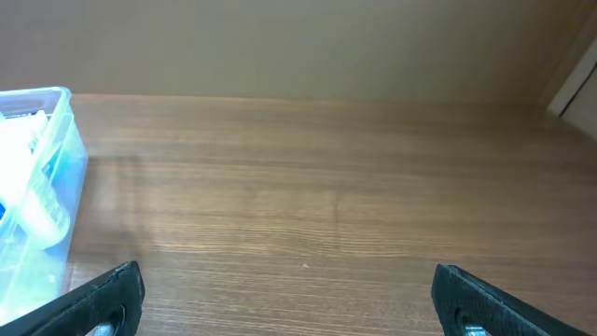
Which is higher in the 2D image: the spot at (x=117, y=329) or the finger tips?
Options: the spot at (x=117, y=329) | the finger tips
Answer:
the finger tips
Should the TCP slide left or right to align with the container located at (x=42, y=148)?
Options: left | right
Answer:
left
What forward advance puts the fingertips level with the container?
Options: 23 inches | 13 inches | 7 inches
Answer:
7 inches
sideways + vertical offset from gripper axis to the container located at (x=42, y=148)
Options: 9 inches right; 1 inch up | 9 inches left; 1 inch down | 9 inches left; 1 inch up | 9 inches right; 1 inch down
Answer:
9 inches left; 1 inch down
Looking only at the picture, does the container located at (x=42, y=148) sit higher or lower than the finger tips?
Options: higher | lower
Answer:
higher
